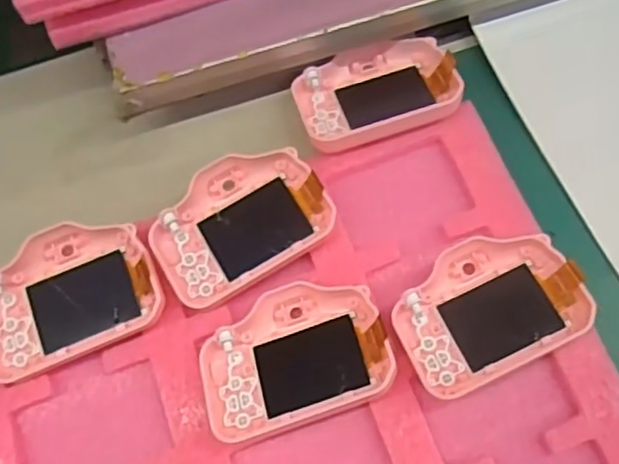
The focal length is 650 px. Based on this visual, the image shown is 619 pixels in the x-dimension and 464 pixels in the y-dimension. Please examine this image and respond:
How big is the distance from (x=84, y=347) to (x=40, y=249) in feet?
0.17

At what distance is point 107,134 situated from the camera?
1.159 ft

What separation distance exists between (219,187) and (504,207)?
0.470ft

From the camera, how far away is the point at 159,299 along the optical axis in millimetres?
308

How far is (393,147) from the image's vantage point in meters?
0.34

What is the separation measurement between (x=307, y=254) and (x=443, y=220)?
0.07 m

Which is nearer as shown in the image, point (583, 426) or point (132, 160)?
point (583, 426)

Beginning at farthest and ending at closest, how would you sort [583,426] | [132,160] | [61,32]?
[132,160] > [61,32] > [583,426]

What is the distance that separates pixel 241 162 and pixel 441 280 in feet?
0.38

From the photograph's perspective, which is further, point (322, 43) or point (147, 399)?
point (322, 43)

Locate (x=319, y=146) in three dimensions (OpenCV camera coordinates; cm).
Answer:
(0.5, -4.4, 33.3)

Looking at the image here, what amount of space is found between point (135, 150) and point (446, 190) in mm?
166

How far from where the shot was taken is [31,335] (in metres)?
0.31

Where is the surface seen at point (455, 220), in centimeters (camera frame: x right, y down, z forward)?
(7.3, -0.6, 32.1)

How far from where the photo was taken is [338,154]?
1.094 feet

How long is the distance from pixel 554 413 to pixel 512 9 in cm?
21.9

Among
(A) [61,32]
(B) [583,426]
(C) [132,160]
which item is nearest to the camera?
(B) [583,426]

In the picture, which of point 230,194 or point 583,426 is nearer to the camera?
point 583,426

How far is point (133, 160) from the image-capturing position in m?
0.35

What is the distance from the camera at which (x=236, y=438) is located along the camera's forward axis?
281 millimetres

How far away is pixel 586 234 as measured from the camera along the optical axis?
323 mm

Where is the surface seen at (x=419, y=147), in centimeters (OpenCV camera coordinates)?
(5.8, -4.4, 33.8)

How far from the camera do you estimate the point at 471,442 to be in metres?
0.29
